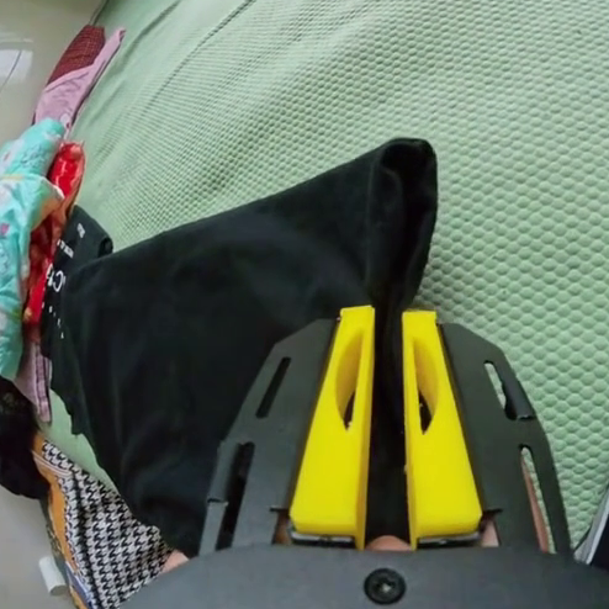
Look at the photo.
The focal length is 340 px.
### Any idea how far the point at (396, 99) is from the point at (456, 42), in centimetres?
Estimated: 6.3cm.

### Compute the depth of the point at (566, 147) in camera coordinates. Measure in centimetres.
Somewhere near 14.2cm.

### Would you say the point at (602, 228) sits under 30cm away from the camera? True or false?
True

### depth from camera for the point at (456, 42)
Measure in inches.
It's about 7.5in away.

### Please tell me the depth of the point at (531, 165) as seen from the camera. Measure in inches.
It's 6.1in away.

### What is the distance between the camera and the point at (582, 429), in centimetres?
The point at (582, 429) sits about 13.0cm away.

